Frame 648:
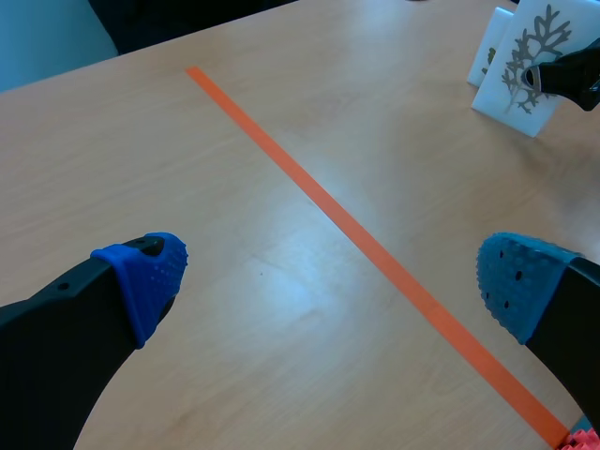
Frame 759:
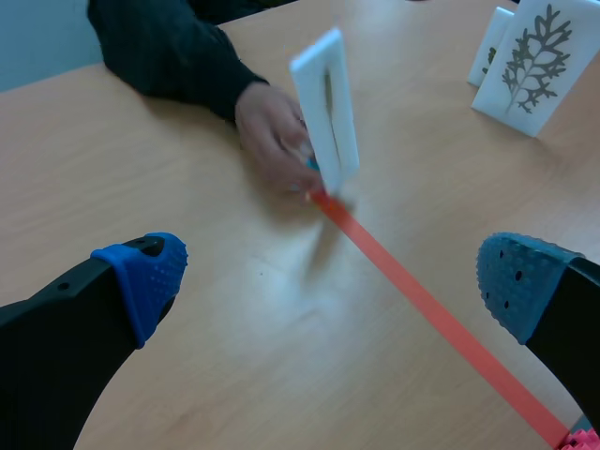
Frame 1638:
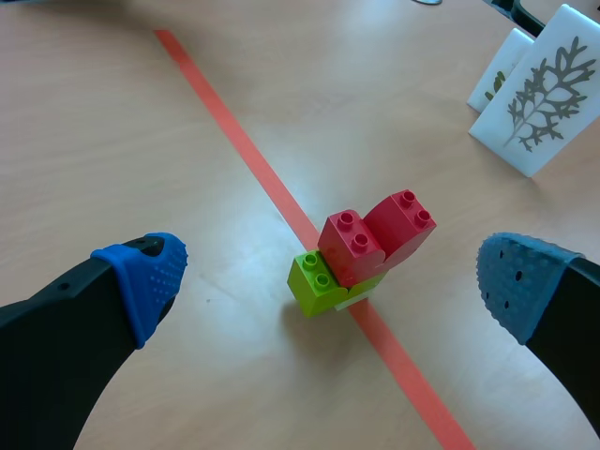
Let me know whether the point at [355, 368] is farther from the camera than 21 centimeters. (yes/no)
yes

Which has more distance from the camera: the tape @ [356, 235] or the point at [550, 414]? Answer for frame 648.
the tape @ [356, 235]

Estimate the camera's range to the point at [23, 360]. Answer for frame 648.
roughly 6.3 centimeters

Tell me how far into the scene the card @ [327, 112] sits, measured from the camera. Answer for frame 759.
roughly 30.7 centimeters

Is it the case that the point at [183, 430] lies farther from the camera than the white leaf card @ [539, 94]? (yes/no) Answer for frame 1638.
no

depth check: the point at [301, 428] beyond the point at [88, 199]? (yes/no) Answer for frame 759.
no

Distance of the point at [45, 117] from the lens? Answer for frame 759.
roughly 45.4 centimeters

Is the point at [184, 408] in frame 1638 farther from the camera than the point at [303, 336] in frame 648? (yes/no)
no

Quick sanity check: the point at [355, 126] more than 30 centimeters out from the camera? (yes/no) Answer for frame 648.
yes

